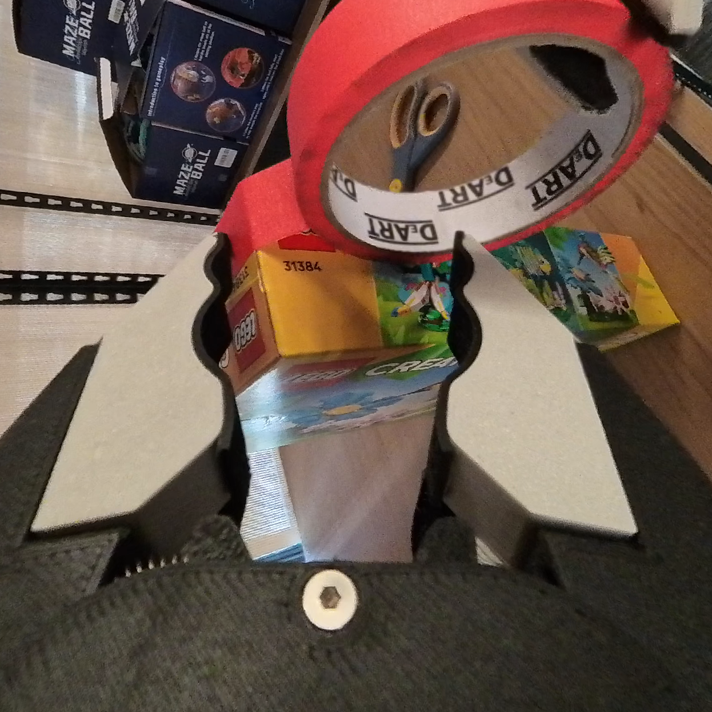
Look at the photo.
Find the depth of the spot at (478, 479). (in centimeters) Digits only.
7.2
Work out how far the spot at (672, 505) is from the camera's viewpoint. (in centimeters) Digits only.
6.8
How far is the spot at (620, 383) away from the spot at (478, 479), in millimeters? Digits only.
35
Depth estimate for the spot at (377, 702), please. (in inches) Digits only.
2.0
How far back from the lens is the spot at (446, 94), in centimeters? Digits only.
39.3
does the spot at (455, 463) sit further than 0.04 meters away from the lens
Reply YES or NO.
YES.
